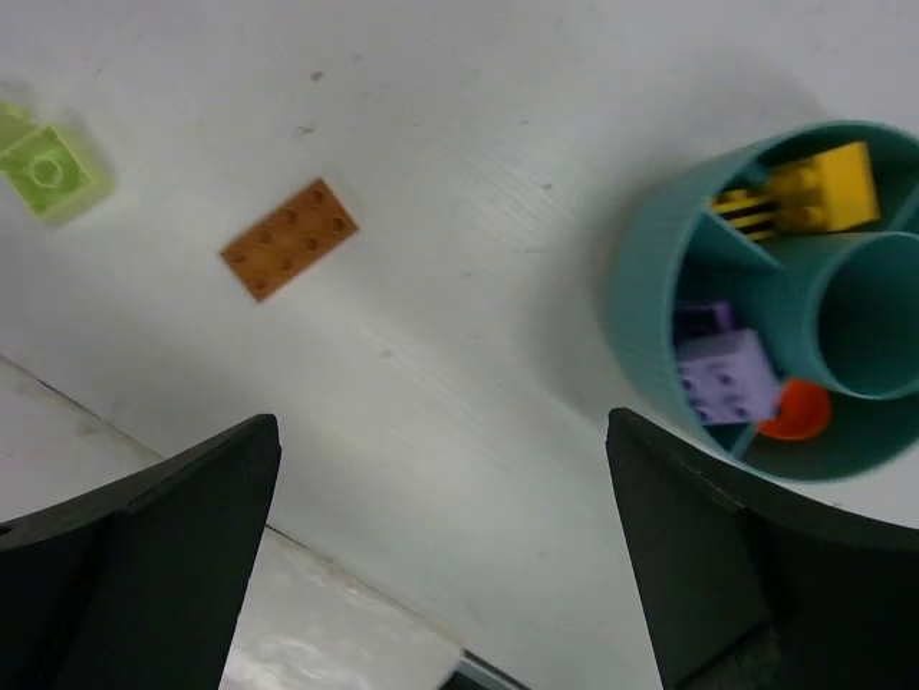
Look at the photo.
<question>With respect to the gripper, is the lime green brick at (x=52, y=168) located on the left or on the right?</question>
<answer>Left</answer>
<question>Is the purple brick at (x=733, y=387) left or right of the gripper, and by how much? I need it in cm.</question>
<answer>Right: 11.0 centimeters</answer>
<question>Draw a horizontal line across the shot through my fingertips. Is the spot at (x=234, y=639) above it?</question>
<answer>No</answer>
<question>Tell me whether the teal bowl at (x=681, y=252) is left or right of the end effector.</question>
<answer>Right</answer>
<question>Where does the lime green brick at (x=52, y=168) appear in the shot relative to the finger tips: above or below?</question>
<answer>Above</answer>
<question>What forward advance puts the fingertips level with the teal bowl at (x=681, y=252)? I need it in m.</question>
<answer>0.086 meters</answer>
